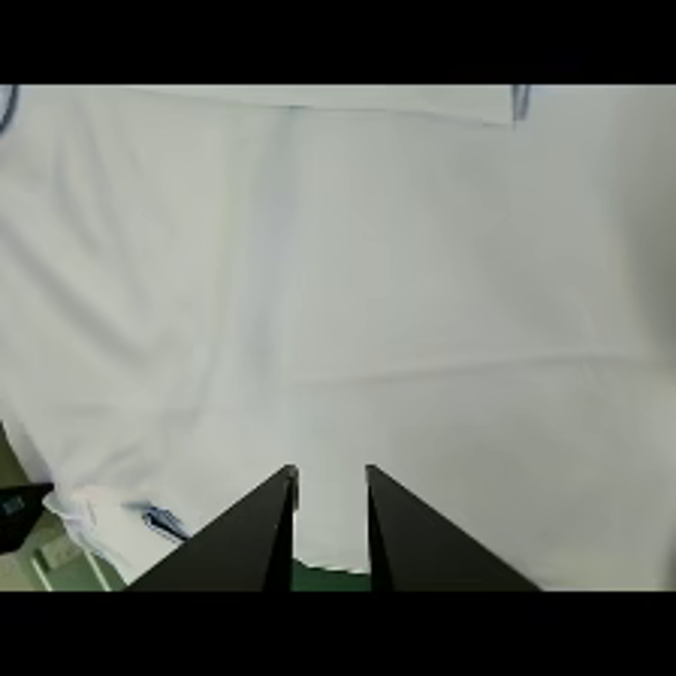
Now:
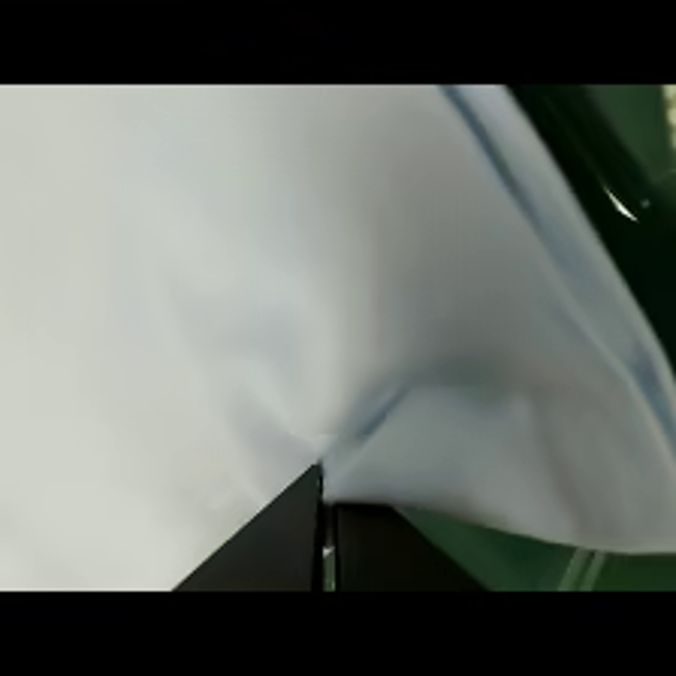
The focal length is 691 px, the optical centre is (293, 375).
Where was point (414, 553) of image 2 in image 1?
on the gripper
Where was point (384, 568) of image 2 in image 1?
on the gripper
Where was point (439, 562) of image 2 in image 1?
on the gripper
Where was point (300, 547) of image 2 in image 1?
on the gripper
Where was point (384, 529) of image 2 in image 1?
on the gripper
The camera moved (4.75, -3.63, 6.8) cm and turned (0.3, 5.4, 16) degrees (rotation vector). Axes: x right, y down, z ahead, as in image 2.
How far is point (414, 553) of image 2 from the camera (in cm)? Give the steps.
Match in image 1: it moves with the camera, so can't triangulate
Estimated depth ≈ 11.6 cm
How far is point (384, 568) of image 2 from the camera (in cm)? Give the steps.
Match in image 1: it moves with the camera, so can't triangulate
Estimated depth ≈ 11.1 cm
